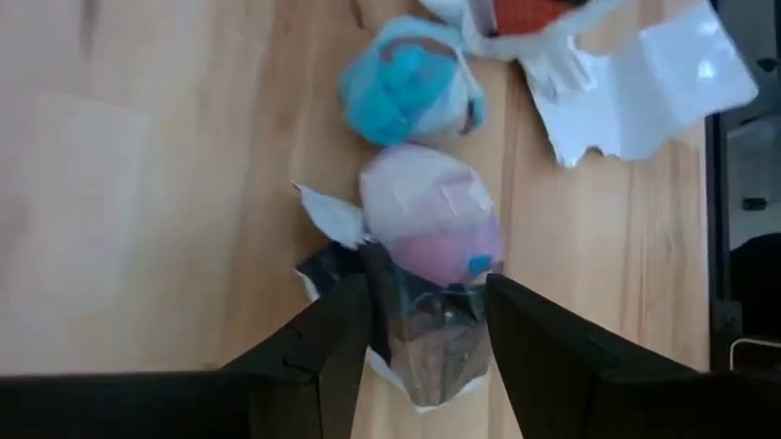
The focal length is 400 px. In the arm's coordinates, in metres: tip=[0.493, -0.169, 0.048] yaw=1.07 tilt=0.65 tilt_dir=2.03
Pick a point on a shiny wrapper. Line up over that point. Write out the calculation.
Shiny wrapper: at (432, 340)
Going straight down, the gripper lands at: (425, 292)
Gap right in the picture ~ 0.003 m
Gap up in the picture ~ -0.014 m
Picture right, in the arm's axes = (cos(yaw), sin(yaw)) = (cos(1.07), sin(1.07)) = (0.480, 0.877)
Picture up, in the arm's axes = (-sin(yaw), cos(yaw)) = (-0.877, 0.480)
Move = gap right * picture right + gap up * picture up = 0.003 * (0.480, 0.877) + (-0.014) * (-0.877, 0.480) = (0.014, -0.004) m
Goal = tip + move = (0.493, -0.169) + (0.014, -0.004) = (0.507, -0.173) m
Distance to move = sqrt(0.014**2 + (-0.004)**2) = 0.015 m
Lined up before moving (within 0.02 m)? 0.015 < 0.02, so yes
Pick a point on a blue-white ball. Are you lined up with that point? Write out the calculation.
Blue-white ball: at (403, 85)
Going straight down, the gripper lands at: (425, 292)
Gap right in the picture ~ -0.004 m
Gap up in the picture ~ 0.064 m
Picture right, in the arm's axes = (cos(yaw), sin(yaw)) = (cos(1.07), sin(1.07)) = (0.480, 0.877)
Picture up, in the arm's axes = (-sin(yaw), cos(yaw)) = (-0.877, 0.480)
Move = gap right * picture right + gap up * picture up = -0.004 * (0.480, 0.877) + 0.064 * (-0.877, 0.480) = (-0.058, 0.027) m
Goal = tip + move = (0.493, -0.169) + (-0.058, 0.027) = (0.435, -0.142) m
Distance to move = sqrt((-0.058)**2 + 0.027**2) = 0.064 m
Lined up (within 0.02 m)? 0.064 >= 0.02, so no
